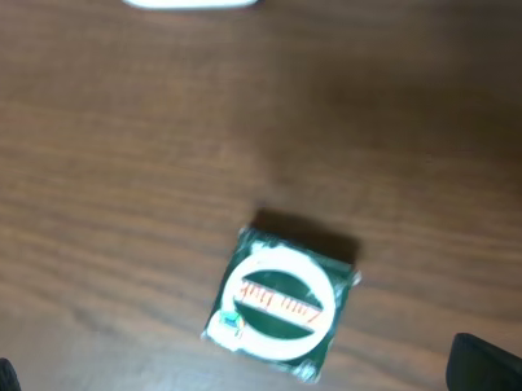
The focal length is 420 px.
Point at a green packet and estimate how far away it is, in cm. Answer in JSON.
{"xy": [285, 285], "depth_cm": 21.3}
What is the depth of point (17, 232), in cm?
26.7
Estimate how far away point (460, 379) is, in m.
0.089
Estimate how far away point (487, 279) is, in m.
0.221
